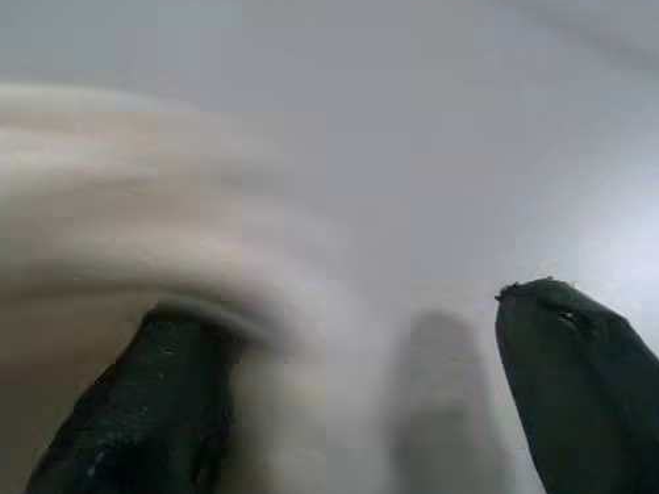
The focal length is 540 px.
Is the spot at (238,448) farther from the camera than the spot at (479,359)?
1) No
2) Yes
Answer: 1) No
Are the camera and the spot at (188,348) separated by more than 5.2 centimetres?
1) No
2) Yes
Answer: 2) Yes
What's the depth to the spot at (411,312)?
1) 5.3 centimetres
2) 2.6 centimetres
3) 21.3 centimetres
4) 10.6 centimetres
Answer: 4) 10.6 centimetres
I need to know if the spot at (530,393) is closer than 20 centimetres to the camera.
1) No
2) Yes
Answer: 2) Yes
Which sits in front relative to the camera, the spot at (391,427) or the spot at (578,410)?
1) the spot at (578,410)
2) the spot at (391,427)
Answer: 1) the spot at (578,410)
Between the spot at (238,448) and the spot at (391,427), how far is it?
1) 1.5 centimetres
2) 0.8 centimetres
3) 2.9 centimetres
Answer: 3) 2.9 centimetres
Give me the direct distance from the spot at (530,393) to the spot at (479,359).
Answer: 2.3 centimetres.
